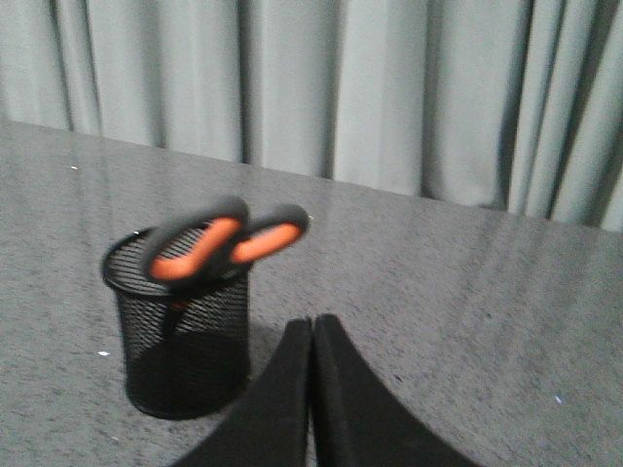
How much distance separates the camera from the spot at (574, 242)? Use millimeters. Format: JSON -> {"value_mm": 551}
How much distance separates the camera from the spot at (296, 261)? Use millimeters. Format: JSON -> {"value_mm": 477}
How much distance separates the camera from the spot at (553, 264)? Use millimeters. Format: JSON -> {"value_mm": 502}
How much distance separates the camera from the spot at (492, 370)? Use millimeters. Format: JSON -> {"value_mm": 350}
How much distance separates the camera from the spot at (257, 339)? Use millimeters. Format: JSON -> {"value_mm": 367}
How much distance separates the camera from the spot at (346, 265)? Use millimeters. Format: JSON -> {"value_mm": 476}
